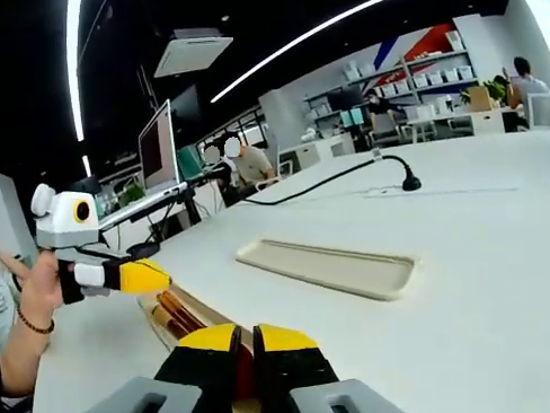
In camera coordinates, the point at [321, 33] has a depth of 3.55 m.
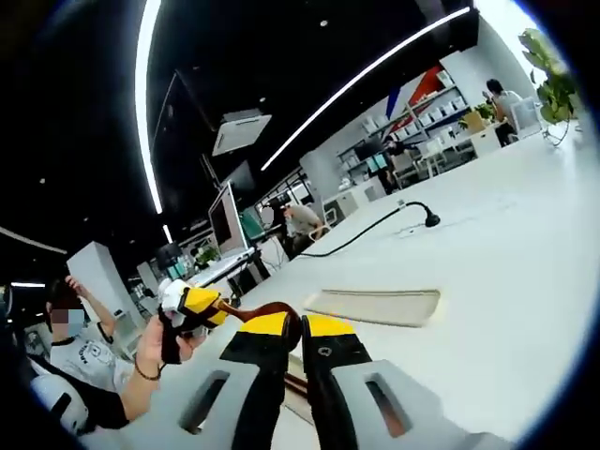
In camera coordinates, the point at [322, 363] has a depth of 0.06 m.
